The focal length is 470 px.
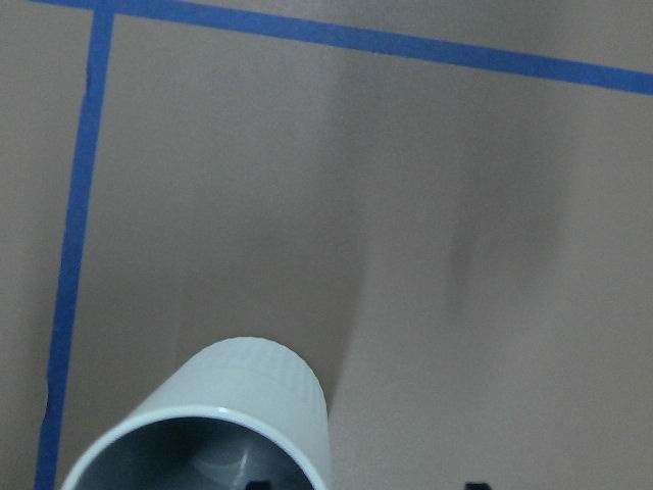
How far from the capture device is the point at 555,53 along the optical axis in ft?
0.732

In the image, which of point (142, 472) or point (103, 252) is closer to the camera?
point (142, 472)

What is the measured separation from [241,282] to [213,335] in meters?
0.029

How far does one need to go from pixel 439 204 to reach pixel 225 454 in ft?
0.519

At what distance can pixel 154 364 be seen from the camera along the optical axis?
0.754 ft

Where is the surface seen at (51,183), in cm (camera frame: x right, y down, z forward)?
(-13.2, -2.9, 22.6)

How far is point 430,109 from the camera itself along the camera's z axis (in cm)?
22.4

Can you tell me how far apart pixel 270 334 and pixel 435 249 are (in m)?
0.089

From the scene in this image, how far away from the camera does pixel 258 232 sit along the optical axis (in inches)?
8.93

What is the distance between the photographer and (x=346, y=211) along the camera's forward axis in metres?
0.226

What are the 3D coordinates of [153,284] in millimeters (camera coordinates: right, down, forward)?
(-84, 20, 228)

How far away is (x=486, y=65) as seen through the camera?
0.733 ft

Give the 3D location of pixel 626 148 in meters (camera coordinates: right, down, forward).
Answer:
(0.143, -0.045, 0.225)

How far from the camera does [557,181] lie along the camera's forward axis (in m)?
0.226

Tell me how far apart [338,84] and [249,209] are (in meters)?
0.073

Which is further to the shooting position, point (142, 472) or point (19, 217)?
point (19, 217)

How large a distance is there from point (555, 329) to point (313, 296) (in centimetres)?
11.9

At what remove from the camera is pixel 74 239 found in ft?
0.744

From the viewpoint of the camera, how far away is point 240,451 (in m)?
0.227

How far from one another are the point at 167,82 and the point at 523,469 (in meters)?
0.255
